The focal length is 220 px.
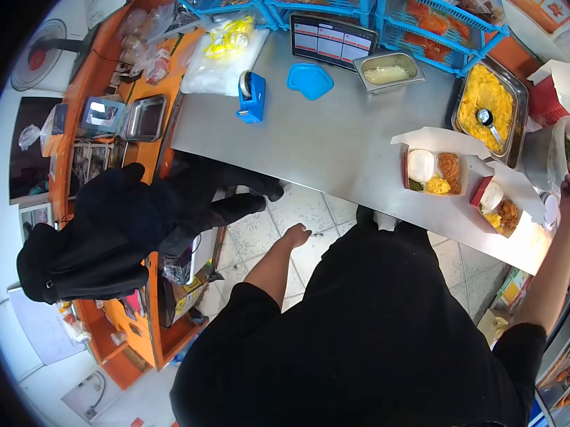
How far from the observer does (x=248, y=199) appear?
1443 mm

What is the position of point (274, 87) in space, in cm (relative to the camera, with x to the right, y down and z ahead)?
(-4.6, -42.3, 64.7)

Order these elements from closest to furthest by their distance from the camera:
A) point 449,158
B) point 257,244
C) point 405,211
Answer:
point 449,158
point 405,211
point 257,244

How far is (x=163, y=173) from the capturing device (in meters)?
0.89

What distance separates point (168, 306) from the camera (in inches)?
56.68

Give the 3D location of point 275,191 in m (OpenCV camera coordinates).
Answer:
(-0.061, -0.148, 1.444)

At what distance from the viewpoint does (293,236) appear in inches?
25.76

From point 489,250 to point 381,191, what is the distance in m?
0.46

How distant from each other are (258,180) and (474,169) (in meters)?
1.12

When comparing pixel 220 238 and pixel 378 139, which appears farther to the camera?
pixel 220 238

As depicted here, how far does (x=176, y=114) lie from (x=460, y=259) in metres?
1.98

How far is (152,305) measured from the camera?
109.1 cm

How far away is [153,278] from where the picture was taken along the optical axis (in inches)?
41.81

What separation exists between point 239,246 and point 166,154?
1091 millimetres

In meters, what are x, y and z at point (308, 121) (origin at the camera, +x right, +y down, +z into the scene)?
(0.066, -0.278, 0.617)

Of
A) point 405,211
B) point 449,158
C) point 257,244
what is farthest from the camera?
point 257,244

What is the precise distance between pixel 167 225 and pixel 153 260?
1.330ft

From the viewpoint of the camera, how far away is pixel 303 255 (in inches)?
63.49

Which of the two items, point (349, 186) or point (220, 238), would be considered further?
point (220, 238)

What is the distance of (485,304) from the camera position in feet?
3.70

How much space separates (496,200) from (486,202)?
4.1 centimetres

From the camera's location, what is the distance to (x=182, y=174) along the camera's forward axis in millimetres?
1016

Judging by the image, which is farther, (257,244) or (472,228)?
(257,244)
